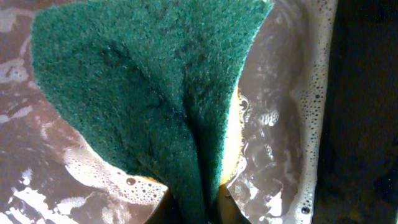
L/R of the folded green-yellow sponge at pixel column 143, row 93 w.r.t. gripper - Left.
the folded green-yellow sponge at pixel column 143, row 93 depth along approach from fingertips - 0.6 in.
